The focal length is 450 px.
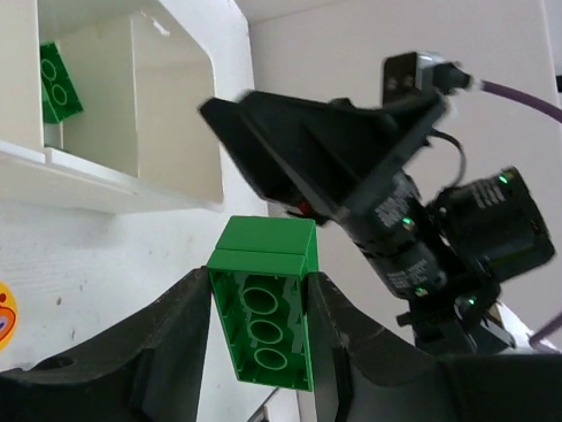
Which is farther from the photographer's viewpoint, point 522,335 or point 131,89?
point 522,335

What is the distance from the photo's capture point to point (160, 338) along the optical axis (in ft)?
0.284

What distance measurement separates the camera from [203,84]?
38.9 centimetres

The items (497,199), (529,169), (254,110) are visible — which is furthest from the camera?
(529,169)

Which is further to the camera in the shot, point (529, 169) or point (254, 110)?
point (529, 169)

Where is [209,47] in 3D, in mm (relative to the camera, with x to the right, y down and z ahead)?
(-104, -238, 667)

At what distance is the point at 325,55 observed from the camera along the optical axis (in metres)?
0.901

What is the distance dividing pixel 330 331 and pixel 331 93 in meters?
0.843

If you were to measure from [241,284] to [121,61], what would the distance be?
0.746 feet

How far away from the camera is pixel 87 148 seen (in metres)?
0.313

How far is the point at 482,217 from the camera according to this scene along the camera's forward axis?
29.9 cm

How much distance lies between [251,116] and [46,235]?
0.555ft

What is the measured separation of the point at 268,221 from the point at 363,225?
153 millimetres

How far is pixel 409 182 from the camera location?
0.318 m

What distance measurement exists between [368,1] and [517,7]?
0.271 metres

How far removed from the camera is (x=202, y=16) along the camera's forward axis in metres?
0.650

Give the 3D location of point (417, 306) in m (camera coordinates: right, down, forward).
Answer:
(0.105, 0.073, 0.342)

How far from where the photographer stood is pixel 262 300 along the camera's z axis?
0.509ft

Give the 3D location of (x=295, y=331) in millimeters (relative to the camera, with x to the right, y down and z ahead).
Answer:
(5, 43, 158)

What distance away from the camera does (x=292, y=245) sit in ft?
0.496

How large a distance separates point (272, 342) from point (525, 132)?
2.651 ft

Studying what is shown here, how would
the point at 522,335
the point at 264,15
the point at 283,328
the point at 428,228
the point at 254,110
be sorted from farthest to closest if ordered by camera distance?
the point at 264,15 → the point at 522,335 → the point at 428,228 → the point at 254,110 → the point at 283,328

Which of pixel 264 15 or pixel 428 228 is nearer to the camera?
pixel 428 228
